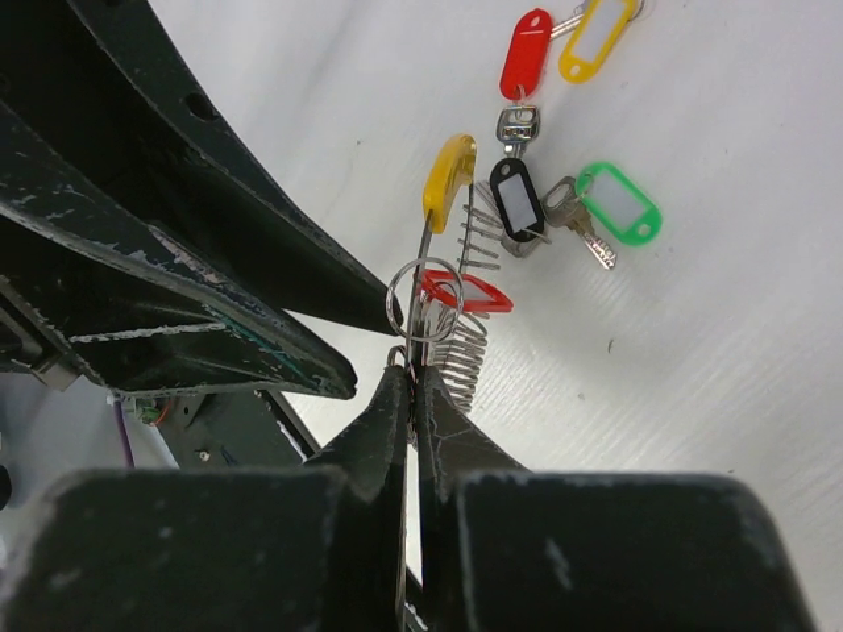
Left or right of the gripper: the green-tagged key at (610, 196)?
right
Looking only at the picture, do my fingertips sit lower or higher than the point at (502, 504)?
higher
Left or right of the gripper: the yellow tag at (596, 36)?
right
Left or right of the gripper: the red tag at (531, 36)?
right
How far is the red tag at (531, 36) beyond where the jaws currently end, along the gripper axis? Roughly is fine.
21 cm
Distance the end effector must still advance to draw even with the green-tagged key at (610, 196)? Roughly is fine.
12 cm
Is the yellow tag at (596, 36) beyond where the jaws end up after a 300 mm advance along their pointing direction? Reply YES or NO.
NO
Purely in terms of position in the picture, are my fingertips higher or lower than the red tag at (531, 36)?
lower
